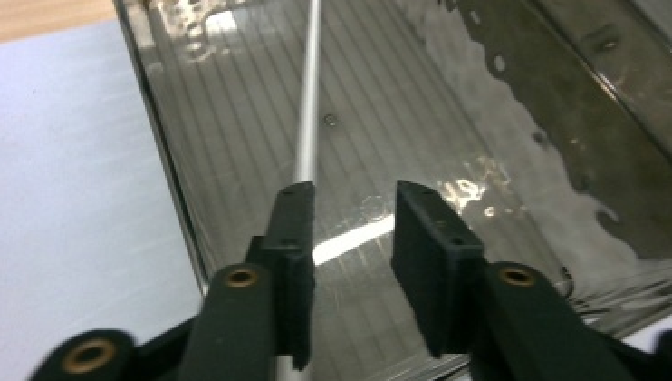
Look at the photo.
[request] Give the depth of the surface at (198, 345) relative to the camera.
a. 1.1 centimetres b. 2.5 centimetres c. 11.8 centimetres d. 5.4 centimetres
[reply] d. 5.4 centimetres
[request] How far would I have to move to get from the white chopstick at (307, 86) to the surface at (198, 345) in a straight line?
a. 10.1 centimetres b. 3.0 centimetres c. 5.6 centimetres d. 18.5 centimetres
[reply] d. 18.5 centimetres
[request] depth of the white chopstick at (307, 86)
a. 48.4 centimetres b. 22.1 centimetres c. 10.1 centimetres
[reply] b. 22.1 centimetres
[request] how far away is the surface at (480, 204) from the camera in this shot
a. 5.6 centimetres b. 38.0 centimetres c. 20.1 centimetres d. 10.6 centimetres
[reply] c. 20.1 centimetres
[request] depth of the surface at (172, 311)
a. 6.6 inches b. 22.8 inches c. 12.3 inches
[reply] a. 6.6 inches
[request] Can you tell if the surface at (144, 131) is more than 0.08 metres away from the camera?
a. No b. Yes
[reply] b. Yes
